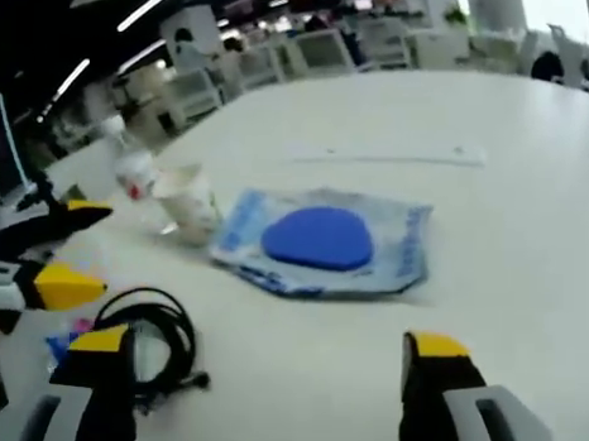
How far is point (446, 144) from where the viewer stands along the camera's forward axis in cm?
34.6

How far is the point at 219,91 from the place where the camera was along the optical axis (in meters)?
2.674

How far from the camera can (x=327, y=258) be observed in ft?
0.765

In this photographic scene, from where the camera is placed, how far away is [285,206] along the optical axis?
0.302 metres

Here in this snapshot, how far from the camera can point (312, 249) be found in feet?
0.801

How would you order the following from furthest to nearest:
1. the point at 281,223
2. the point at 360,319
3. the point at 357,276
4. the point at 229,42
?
1. the point at 229,42
2. the point at 281,223
3. the point at 357,276
4. the point at 360,319

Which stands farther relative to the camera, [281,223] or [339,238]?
[281,223]

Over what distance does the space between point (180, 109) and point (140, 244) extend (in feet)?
9.516

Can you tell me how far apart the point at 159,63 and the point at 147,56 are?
34.2 cm

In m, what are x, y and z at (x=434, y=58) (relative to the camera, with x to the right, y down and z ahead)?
(1.550, -1.692, 2.195)

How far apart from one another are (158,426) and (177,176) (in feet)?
0.902

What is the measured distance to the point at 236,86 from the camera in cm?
263.0

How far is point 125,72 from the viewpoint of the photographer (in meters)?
3.945

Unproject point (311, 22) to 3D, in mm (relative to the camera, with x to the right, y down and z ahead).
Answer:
(206, -1755, 1903)

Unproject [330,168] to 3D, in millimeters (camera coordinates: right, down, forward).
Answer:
(51, -72, 369)

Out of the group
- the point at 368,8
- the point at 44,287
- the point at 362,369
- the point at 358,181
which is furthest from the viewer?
the point at 368,8

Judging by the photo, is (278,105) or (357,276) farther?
(278,105)

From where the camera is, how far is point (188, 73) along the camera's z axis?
2433 mm

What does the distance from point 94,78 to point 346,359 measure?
6038 mm

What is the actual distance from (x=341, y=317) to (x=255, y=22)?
3.623 meters

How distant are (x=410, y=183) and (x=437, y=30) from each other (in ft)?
9.783

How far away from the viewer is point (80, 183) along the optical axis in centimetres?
145.3

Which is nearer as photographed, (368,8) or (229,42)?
(229,42)
